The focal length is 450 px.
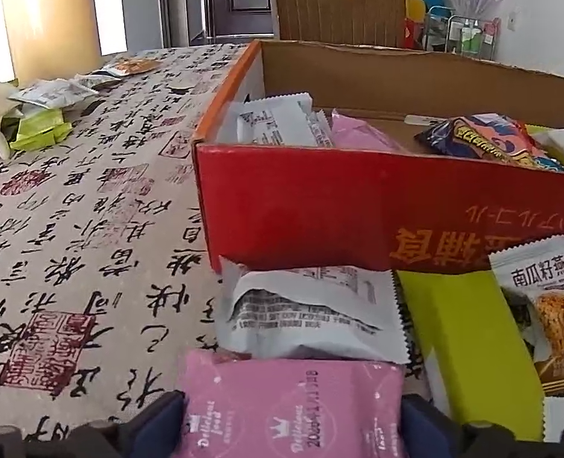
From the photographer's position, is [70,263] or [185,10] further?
[185,10]

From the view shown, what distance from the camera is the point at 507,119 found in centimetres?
30.3

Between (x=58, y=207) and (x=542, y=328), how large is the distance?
11.48 inches

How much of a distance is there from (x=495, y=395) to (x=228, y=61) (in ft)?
1.84

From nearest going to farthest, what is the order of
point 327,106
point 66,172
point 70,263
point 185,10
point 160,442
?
1. point 160,442
2. point 70,263
3. point 66,172
4. point 327,106
5. point 185,10

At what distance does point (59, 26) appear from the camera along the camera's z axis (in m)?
0.53

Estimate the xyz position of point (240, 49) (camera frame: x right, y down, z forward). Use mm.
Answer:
(-63, -274, 647)

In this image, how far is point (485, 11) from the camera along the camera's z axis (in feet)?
6.35

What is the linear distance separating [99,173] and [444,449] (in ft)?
0.98

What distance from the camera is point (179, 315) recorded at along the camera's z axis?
0.650 ft

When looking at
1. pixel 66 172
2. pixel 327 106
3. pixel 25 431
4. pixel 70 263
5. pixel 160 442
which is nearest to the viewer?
pixel 160 442

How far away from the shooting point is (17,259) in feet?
0.78

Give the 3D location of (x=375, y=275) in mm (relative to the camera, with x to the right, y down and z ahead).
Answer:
(43, 21, 204)

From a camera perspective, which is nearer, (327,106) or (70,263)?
(70,263)

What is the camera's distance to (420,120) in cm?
38.8

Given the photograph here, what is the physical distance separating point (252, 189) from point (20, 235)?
0.557 ft

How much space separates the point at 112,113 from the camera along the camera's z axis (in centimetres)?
43.0

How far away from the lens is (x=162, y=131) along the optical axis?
37.7 cm

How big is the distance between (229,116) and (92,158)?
163mm

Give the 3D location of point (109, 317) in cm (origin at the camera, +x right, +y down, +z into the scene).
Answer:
(-8.1, 3.9, 19.7)

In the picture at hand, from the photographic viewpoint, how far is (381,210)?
0.19 meters

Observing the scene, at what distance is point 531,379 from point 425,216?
83 millimetres

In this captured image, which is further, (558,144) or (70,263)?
(558,144)
